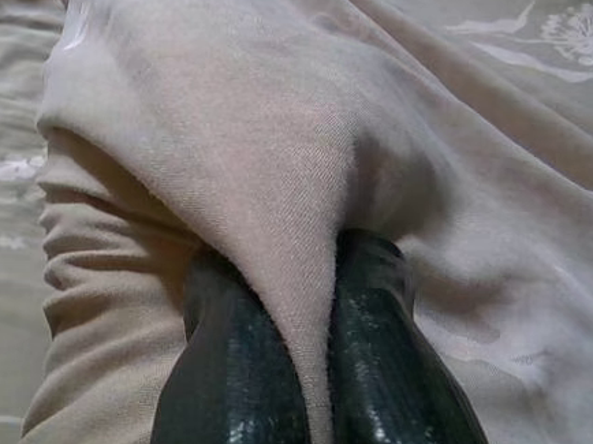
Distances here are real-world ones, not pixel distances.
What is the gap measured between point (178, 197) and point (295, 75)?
38 millimetres

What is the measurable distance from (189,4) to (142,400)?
0.101 metres

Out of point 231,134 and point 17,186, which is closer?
point 231,134

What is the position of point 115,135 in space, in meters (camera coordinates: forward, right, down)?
(0.112, -0.038, -0.018)

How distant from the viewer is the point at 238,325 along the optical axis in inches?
2.47

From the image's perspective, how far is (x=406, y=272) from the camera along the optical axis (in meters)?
0.075

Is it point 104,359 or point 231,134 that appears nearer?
point 231,134

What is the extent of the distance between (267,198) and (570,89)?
0.315 meters

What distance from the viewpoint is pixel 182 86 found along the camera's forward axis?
106 mm

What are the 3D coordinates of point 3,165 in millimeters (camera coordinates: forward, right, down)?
(338, -188, -36)

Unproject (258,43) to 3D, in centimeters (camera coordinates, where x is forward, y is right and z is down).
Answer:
(12.3, -0.9, -4.0)

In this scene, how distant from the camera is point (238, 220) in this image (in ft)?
0.243

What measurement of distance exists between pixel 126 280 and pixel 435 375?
0.258 feet

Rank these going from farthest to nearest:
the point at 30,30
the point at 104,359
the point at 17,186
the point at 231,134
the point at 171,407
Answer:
1. the point at 30,30
2. the point at 17,186
3. the point at 104,359
4. the point at 231,134
5. the point at 171,407

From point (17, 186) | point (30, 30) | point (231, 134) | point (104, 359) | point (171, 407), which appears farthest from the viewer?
point (30, 30)

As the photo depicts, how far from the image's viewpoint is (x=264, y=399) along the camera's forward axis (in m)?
0.057

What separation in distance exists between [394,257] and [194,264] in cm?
2.7

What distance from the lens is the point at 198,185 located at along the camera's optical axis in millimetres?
83

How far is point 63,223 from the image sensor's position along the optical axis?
13.8 cm

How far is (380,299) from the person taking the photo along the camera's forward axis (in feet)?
0.215

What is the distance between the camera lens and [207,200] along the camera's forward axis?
0.263 ft

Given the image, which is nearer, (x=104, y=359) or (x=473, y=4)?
(x=104, y=359)

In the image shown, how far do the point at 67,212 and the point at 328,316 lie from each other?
0.097 metres
